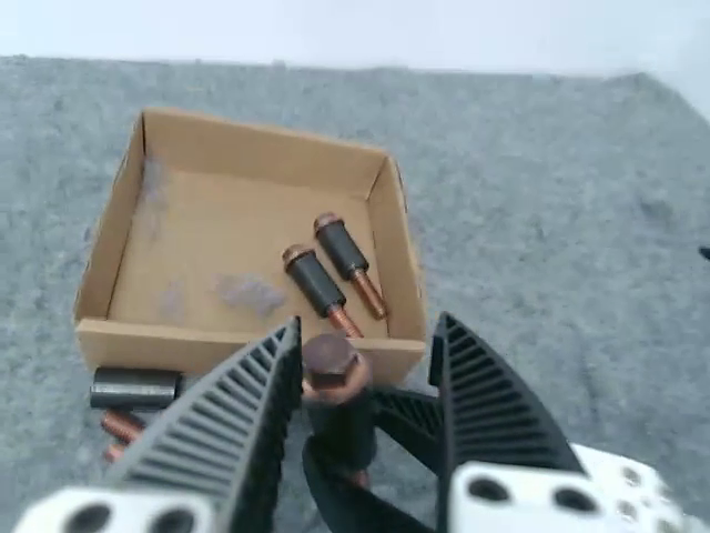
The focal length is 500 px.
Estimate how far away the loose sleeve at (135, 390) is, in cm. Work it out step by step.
Physical size ≈ 1.8 cm
Endpoints: (135, 410), (137, 369)
Apparent size = √((137 - 135)² + (410 - 369)²) = 41 px
Depth = focal length × physical size / apparent size = 500 × 1.8 / 41 = 22.0 cm
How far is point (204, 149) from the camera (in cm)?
32.5
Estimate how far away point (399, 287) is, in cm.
29.7
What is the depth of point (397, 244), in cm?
30.9
